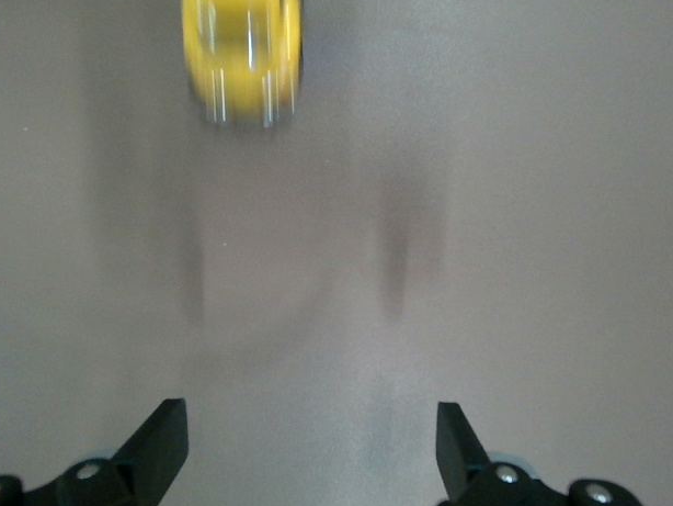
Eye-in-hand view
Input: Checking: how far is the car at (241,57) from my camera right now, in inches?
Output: 6.9 inches
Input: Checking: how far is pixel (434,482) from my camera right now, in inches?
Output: 8.4 inches
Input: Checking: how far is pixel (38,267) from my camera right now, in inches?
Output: 7.5 inches
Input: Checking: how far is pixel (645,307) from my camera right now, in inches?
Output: 8.0 inches
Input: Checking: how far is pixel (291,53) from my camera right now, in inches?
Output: 7.0 inches
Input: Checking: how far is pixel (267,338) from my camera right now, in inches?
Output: 7.8 inches
